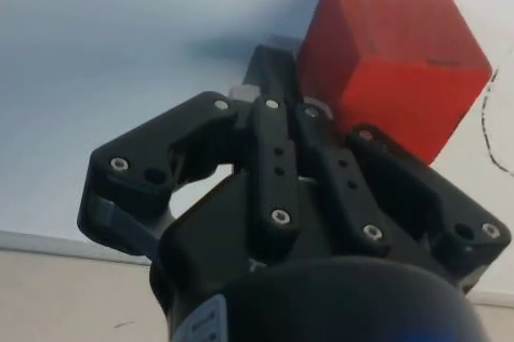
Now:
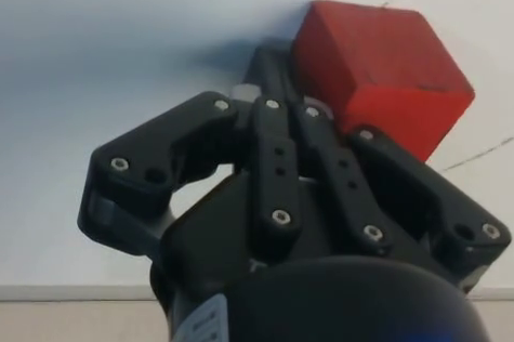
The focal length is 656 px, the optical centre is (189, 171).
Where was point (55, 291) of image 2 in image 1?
hidden
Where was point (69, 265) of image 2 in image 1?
hidden
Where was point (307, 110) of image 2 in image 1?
moved
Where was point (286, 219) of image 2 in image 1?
moved
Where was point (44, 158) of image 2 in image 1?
hidden
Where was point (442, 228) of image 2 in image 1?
on the gripper
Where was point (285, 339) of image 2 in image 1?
on the gripper
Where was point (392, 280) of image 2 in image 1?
on the gripper
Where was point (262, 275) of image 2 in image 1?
on the gripper
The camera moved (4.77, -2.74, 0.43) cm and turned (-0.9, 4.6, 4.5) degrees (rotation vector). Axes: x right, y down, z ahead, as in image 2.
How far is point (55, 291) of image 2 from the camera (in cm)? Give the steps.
In image 1: hidden, so can't triangulate
Depth by eye ≈ 40.2 cm
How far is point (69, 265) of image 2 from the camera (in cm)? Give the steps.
In image 1: hidden, so can't triangulate
Depth by eye ≈ 38.3 cm
